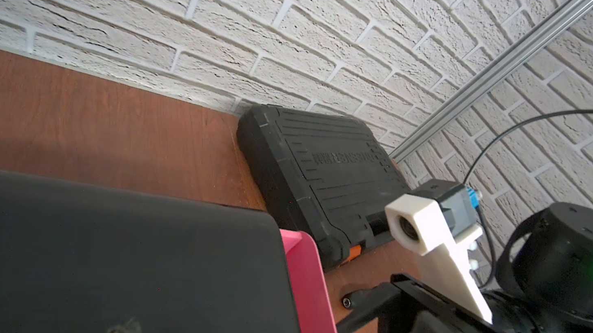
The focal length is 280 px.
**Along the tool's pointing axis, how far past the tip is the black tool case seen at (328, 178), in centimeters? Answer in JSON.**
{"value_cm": 33.3}

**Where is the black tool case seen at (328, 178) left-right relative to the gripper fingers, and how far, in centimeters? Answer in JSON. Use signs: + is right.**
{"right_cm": 7.9}

